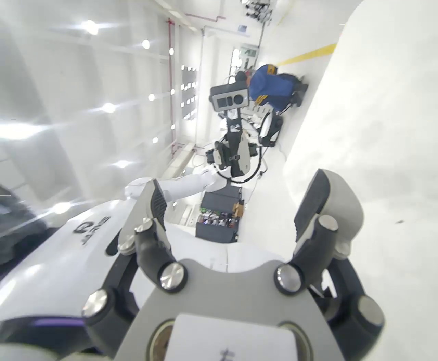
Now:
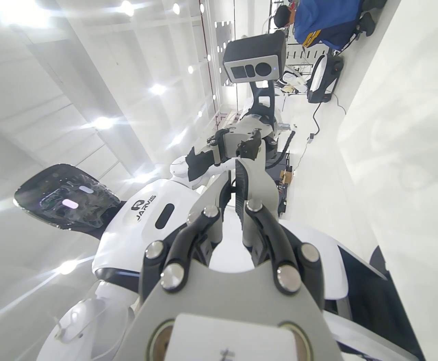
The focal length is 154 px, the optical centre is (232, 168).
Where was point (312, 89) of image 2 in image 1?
[261, 136]
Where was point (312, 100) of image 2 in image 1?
[262, 144]
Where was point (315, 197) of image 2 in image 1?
[264, 229]
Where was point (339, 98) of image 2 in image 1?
[281, 146]
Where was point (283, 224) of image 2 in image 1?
[245, 246]
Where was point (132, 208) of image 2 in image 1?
[74, 231]
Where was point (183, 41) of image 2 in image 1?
[147, 72]
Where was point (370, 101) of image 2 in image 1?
[304, 148]
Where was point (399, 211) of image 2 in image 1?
hidden
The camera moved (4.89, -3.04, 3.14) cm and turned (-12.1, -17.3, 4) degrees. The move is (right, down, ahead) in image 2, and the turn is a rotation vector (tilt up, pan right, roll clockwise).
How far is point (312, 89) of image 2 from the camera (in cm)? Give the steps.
Match in image 1: (261, 136)
Lens distortion: small
Without the rotation = (261, 136) rotated by (12.1, 17.3, -4) degrees = (314, 89)
Parallax in x = 314 - 312 = 2 px, too small to triangulate
Estimated depth ~ 252.4 cm
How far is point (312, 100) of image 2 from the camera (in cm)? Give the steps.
Match in image 1: (262, 144)
Lens distortion: small
Without the rotation = (262, 144) rotated by (12.1, 17.3, -4) degrees = (316, 99)
Parallax in x = 316 - 312 = 4 px, too small to triangulate
Estimated depth ~ 257.4 cm
